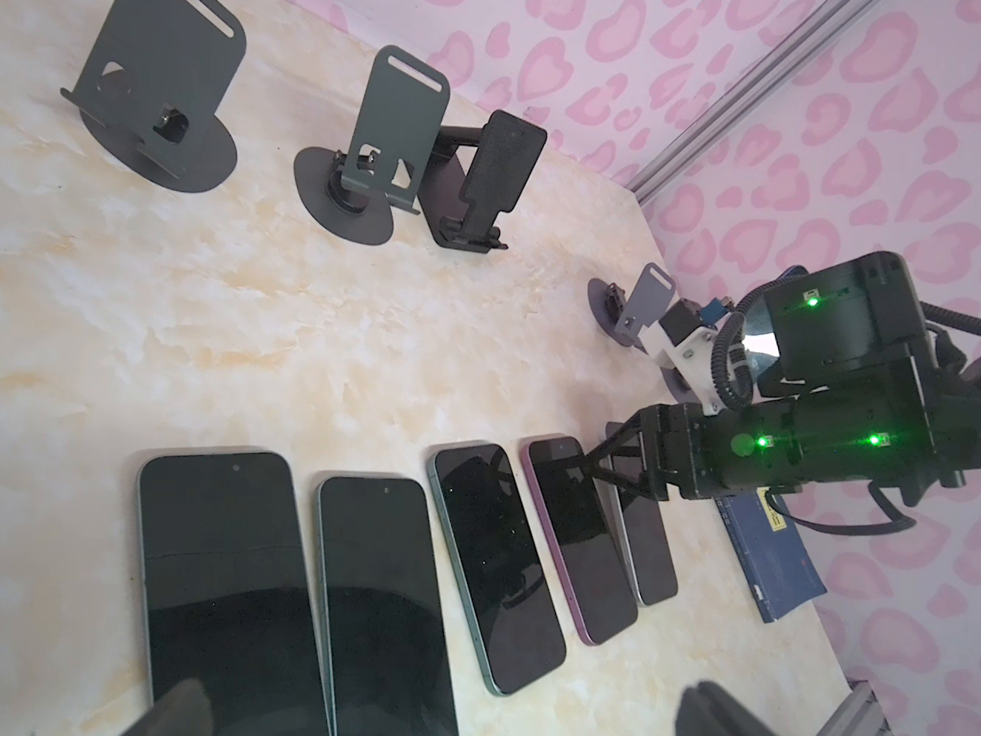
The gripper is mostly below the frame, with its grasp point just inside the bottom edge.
> Is the grey phone stand near 360,183 on the gripper's right or left side?
Left.
> on the wrist cam picture how far up or down is the grey phone stand near 360,183 from where the fingers aim
Up 7.4 centimetres.
> Tell me the distance from the viewpoint to the grey phone stand near 360,183.
Approx. 34.0 centimetres.
